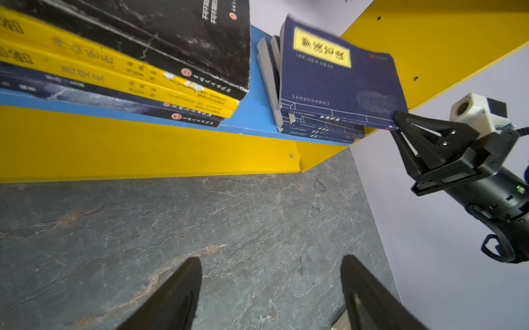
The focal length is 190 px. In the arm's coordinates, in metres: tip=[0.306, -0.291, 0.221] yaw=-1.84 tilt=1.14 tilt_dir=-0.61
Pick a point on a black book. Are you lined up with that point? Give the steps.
Black book: pixel (190, 37)
Spot straight below the gripper: (170, 281)
Error right in the picture ≈ -0.067 m, ignoring height (the point only appears right of the landing spot because of the viewpoint)
Error up in the picture ≈ 0.122 m
Picture right, in the arm's axes = (cos(yaw), sin(yaw)) = (cos(-1.84), sin(-1.84)) = (-0.266, -0.964)
Picture up, in the arm's axes = (-sin(yaw), cos(yaw)) = (0.964, -0.266)
Move = error right × picture right + error up × picture up = -0.067 × (-0.266, -0.964) + 0.122 × (0.964, -0.266) = (0.135, 0.032) m
Goal = tip + move = (0.306, -0.291) + (0.135, 0.032) = (0.441, -0.259) m
Length of the move = √(0.135² + 0.032²) = 0.139 m
Lined up (within 0.02 m)? 0.139 ≥ 0.02, so no
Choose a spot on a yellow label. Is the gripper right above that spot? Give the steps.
Yellow label: pixel (309, 44)
Spot straight below the gripper: (170, 281)
Error right in the picture ≈ 0.055 m
Error up in the picture ≈ 0.237 m
Picture right, in the arm's axes = (cos(yaw), sin(yaw)) = (cos(-1.84), sin(-1.84)) = (-0.266, -0.964)
Picture up, in the arm's axes = (-sin(yaw), cos(yaw)) = (0.964, -0.266)
Move = error right × picture right + error up × picture up = 0.055 × (-0.266, -0.964) + 0.237 × (0.964, -0.266) = (0.214, -0.116) m
Goal = tip + move = (0.306, -0.291) + (0.214, -0.116) = (0.520, -0.407) m
Length of the move = √(0.214² + (-0.116)²) = 0.243 m
Lined up (within 0.02 m)? 0.243 ≥ 0.02, so no
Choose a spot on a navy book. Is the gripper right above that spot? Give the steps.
Navy book: pixel (340, 81)
Spot straight below the gripper: (170, 281)
Error right in the picture ≈ 0.104 m
Error up in the picture ≈ 0.203 m
Picture right, in the arm's axes = (cos(yaw), sin(yaw)) = (cos(-1.84), sin(-1.84)) = (-0.266, -0.964)
Picture up, in the arm's axes = (-sin(yaw), cos(yaw)) = (0.964, -0.266)
Move = error right × picture right + error up × picture up = 0.104 × (-0.266, -0.964) + 0.203 × (0.964, -0.266) = (0.168, -0.154) m
Goal = tip + move = (0.306, -0.291) + (0.168, -0.154) = (0.474, -0.445) m
Length of the move = √(0.168² + (-0.154)²) = 0.228 m
Lined up (within 0.02 m)? 0.228 ≥ 0.02, so no
